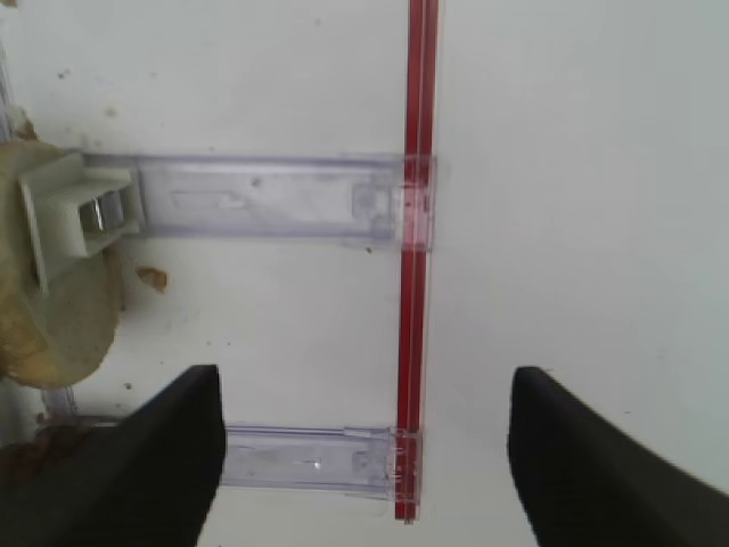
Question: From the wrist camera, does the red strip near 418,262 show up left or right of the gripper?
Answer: Right

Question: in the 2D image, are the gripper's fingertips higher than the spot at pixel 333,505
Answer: Yes

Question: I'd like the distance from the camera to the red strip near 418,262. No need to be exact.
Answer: Around 229 mm

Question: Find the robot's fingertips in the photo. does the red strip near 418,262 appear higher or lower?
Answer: Higher

